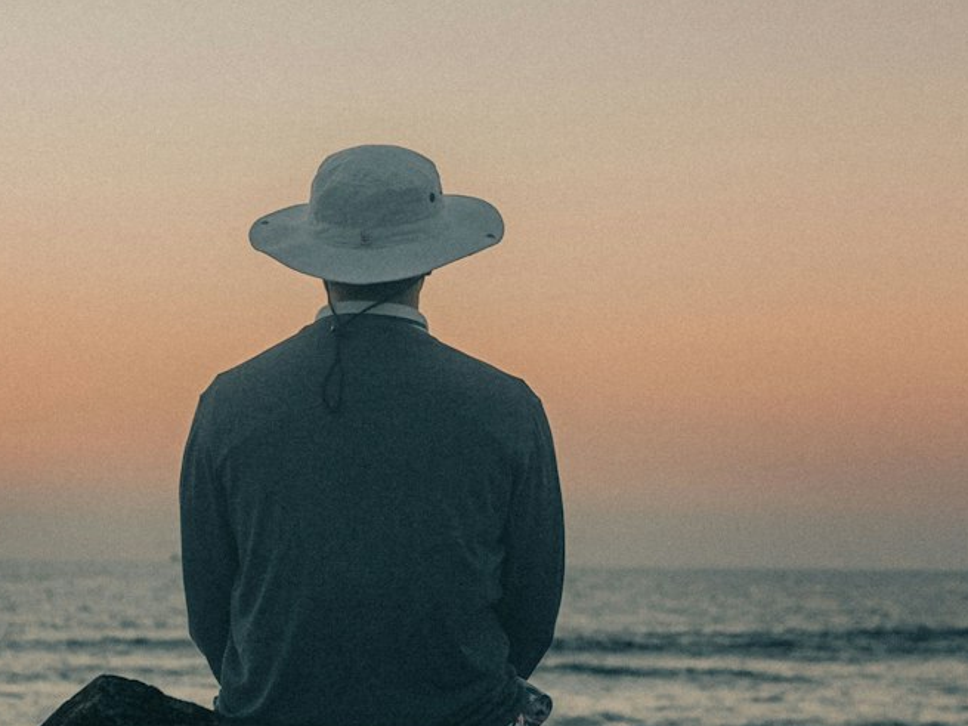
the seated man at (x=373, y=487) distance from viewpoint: 3.7m.
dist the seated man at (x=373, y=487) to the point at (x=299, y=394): 0.2m.
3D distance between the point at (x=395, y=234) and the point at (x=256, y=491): 0.5m.
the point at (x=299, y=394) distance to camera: 3.8m.
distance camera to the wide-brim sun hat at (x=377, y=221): 4.0m.
